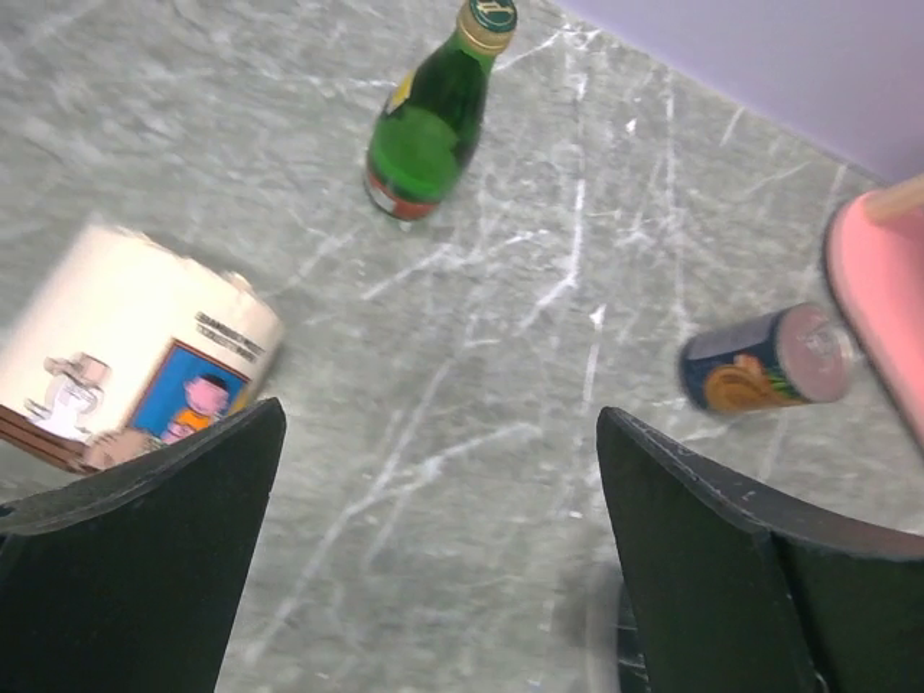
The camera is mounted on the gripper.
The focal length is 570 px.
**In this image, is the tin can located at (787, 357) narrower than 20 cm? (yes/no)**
yes

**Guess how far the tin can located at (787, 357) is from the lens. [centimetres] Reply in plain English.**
The tin can located at (787, 357) has a depth from the camera of 39.6 cm.

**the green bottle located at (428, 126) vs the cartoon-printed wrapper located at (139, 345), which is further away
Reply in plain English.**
Depth comparison of the green bottle located at (428, 126) and the cartoon-printed wrapper located at (139, 345): the farther is the green bottle.

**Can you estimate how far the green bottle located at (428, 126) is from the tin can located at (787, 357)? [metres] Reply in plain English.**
Straight-line distance, the tin can located at (787, 357) to the green bottle located at (428, 126): 0.292 m.

